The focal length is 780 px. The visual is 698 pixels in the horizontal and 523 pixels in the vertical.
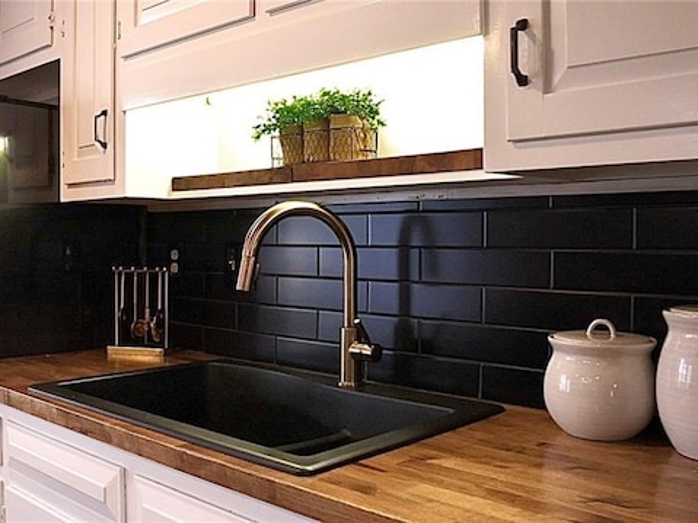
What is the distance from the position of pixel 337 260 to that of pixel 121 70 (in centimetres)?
72

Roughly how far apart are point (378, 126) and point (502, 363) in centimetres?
59

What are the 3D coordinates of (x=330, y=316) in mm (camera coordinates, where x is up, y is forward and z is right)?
(-138, 1936, -47)

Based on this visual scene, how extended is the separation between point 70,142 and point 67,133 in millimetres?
31

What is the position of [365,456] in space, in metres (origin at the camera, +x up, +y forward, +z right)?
(-0.30, 1.18, 0.02)

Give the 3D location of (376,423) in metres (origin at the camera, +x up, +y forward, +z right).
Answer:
(-0.34, 1.65, 0.06)

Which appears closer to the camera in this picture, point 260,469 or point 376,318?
point 260,469

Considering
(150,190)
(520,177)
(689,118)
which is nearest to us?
(689,118)

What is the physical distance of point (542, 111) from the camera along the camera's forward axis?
115cm

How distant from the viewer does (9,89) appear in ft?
8.30

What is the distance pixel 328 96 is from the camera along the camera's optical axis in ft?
5.63

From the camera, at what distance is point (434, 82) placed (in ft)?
5.62

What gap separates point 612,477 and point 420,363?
2.23 ft

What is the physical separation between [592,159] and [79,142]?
4.85 ft

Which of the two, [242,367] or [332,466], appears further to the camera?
[242,367]

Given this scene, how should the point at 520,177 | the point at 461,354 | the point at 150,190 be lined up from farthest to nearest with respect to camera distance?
the point at 150,190
the point at 461,354
the point at 520,177

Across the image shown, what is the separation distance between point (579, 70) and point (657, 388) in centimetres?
50

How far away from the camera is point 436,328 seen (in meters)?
1.72

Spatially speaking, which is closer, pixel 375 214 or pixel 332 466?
pixel 332 466

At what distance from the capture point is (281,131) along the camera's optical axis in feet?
5.83

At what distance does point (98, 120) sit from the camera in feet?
6.63

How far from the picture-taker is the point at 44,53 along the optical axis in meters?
2.22

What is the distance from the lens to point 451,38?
1.27 m
